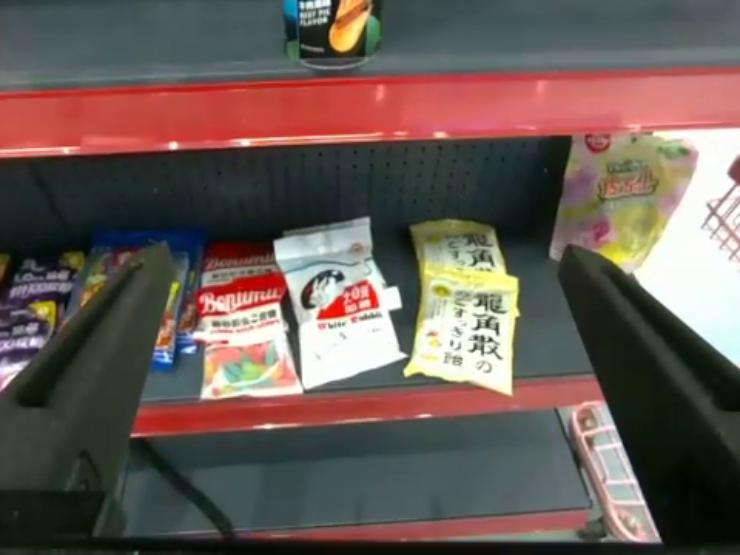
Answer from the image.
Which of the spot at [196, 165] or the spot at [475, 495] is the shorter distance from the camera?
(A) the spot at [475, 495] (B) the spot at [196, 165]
(B)
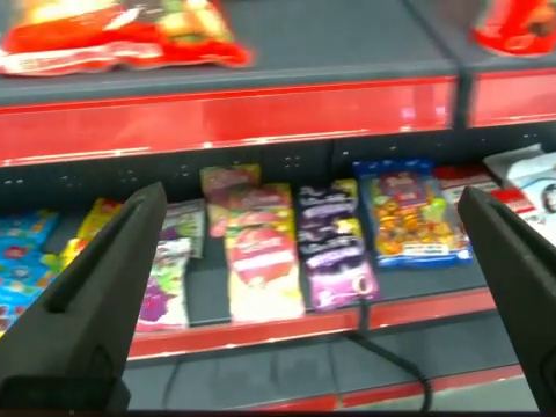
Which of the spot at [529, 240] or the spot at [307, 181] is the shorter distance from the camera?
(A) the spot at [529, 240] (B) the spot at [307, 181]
(A)
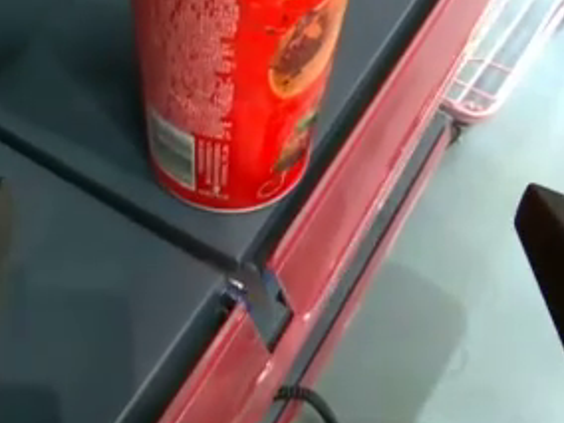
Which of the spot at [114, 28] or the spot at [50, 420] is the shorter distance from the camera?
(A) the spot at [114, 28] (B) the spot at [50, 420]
(B)
